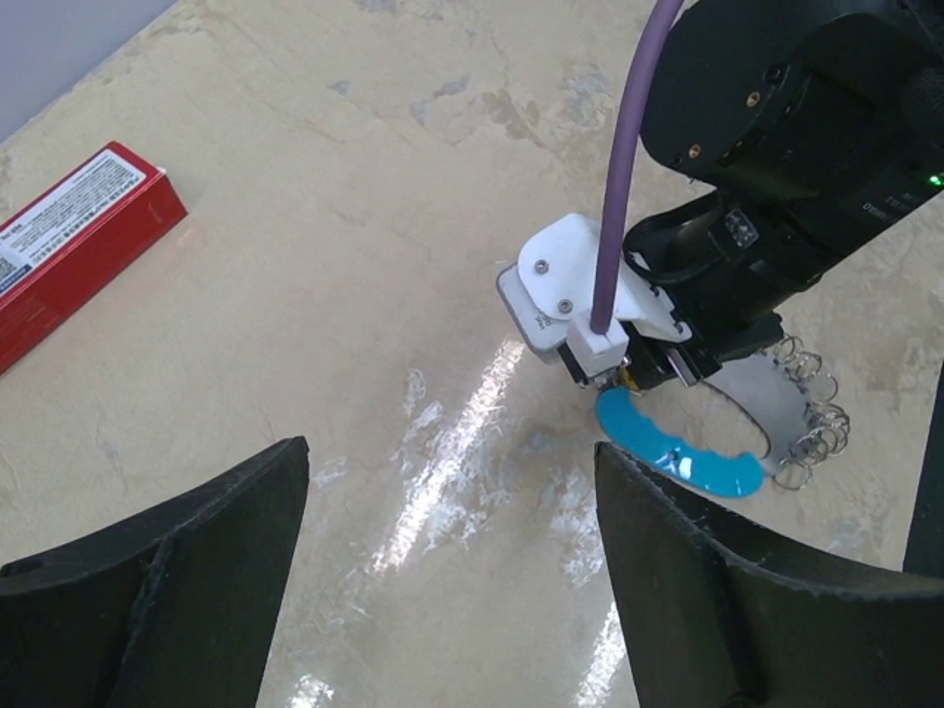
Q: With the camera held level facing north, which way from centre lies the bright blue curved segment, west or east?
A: east
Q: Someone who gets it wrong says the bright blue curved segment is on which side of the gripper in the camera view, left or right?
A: left
